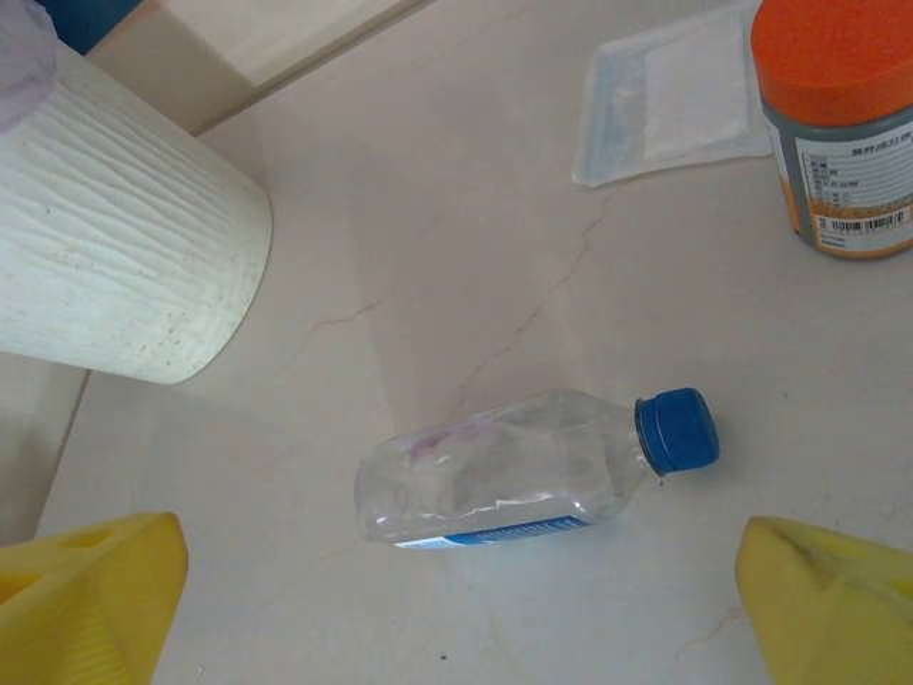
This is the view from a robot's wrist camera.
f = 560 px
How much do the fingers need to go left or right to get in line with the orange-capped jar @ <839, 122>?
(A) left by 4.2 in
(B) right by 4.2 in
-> B
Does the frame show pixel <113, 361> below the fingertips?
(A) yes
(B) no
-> B
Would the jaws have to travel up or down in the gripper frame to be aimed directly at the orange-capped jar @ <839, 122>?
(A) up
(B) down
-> A
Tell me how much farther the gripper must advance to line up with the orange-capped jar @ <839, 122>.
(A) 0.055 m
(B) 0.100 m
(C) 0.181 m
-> B
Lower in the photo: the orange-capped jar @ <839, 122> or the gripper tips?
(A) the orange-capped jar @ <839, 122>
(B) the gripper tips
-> B
